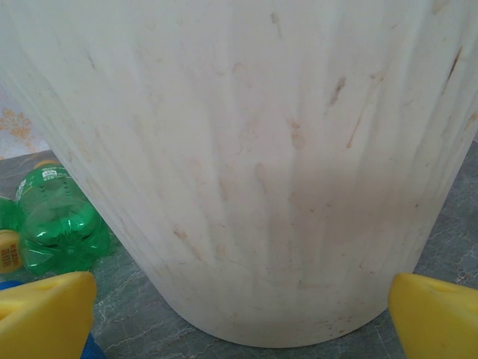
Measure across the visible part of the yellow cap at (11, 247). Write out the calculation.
True size ≈ 3.2 cm
Edges: (11, 230), (11, 271)
Size in the image = 271 − 230 = 41 px
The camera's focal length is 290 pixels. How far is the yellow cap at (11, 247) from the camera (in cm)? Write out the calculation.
Distance from the camera = focal length × true size ÷ size in the image = 290 × 3.2 ÷ 41 = 22.6 cm
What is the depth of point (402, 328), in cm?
8.8
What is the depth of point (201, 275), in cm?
12.5
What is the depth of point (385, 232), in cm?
11.2
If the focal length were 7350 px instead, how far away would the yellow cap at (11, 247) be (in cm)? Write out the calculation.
Distance from the camera = focal length × true size ÷ size in the image = 7350 × 3.2 ÷ 41 = 573.7 cm
